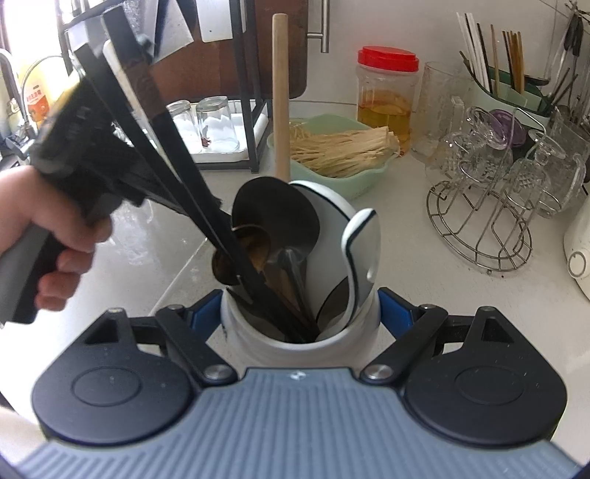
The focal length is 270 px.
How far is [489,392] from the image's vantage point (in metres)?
0.041

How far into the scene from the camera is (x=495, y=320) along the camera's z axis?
0.234 feet

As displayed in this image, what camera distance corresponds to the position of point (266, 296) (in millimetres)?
102

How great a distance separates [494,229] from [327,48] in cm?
34.6

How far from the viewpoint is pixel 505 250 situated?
27.0 centimetres

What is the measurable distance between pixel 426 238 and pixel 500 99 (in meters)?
0.248

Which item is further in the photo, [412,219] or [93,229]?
[412,219]

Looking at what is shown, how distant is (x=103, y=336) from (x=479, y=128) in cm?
35.3

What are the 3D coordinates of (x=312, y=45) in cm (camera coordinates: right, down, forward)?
(2.0, -27.7, 34.6)

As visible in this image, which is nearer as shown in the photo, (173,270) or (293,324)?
(293,324)

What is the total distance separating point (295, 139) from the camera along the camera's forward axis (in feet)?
1.130

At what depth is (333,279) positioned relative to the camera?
10.6 centimetres

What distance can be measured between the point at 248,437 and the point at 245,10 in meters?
0.366

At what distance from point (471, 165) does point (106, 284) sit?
0.454 m

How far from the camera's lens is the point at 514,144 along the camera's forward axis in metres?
0.237

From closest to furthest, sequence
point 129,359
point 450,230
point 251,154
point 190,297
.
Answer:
1. point 129,359
2. point 190,297
3. point 450,230
4. point 251,154

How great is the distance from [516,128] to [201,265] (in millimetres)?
401

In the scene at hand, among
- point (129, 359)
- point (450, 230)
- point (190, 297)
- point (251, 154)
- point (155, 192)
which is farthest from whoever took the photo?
point (251, 154)

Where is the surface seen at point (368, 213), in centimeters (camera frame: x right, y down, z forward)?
(2.2, -0.5, 8.5)

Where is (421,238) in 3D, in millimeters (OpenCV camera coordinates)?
(142, 11, 297)

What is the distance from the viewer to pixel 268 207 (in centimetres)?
10.4

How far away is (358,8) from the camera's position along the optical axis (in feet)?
1.044

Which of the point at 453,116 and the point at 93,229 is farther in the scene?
the point at 453,116
